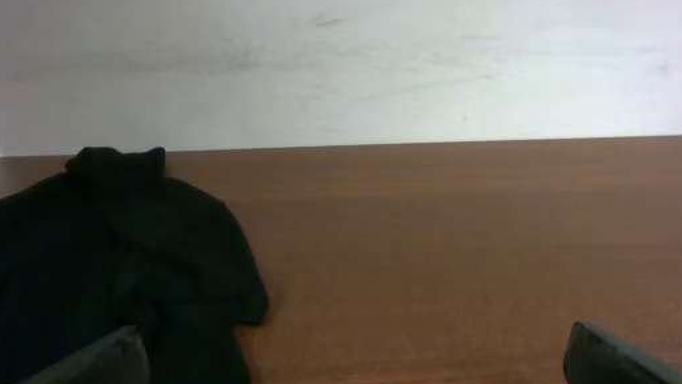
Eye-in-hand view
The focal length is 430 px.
<question>Still short of the black garment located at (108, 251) after the jaws advance 10 cm straight ahead? (yes/no)</question>
<answer>Yes</answer>
<question>Looking at the image, is the black garment situated on the gripper's left or right?</question>
<answer>left</answer>
